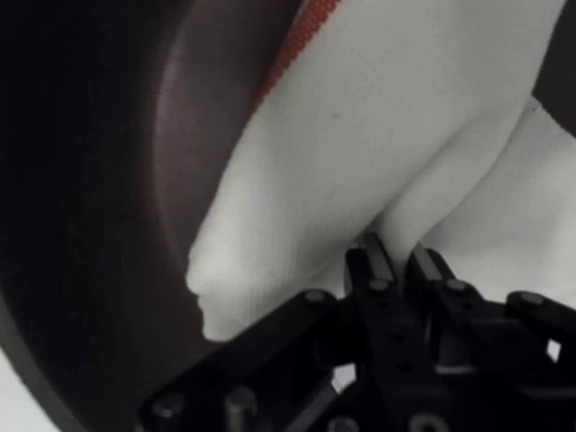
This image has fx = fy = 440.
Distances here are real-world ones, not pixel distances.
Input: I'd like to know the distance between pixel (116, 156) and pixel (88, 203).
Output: approx. 0.020 meters
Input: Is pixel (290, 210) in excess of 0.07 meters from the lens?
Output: yes
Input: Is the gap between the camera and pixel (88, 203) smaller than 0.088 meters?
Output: no
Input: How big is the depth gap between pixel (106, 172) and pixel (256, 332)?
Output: approx. 0.064 meters
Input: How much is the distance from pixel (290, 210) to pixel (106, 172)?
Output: approx. 0.074 meters
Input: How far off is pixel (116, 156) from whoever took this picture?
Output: approx. 0.172 meters
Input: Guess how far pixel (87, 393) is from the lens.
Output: approx. 0.159 meters
